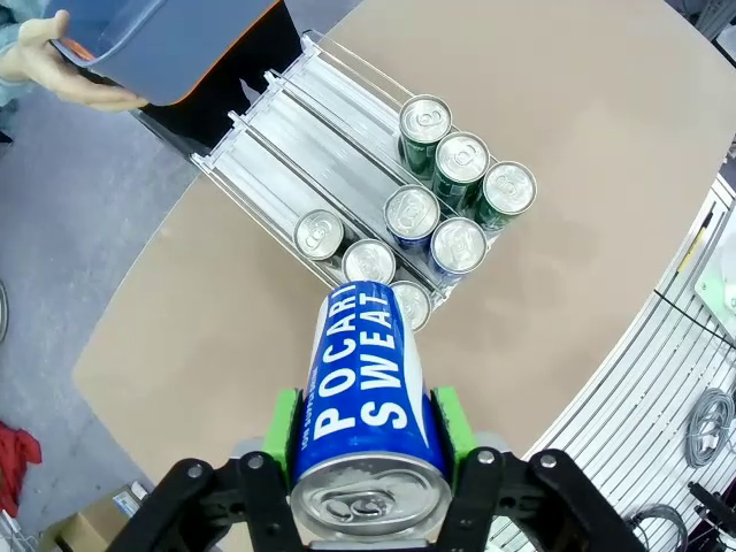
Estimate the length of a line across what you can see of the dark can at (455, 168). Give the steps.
Actual span ≈ 4.7 cm
Endpoints: (436, 158), (480, 181)
Apparent span = sqrt((480 - 436)^2 + (181 - 158)^2) = 50 px
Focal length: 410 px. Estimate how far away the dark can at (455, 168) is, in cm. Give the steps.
Distance from the camera = focal length * actual span / apparent span = 410 * 4.7 / 50 = 38.5 cm
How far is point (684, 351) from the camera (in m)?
0.584
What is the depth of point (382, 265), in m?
0.395
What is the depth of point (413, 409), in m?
0.125
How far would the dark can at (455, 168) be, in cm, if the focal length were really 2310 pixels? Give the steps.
Distance from the camera = focal length * actual span / apparent span = 2310 * 4.7 / 50 = 217.1 cm
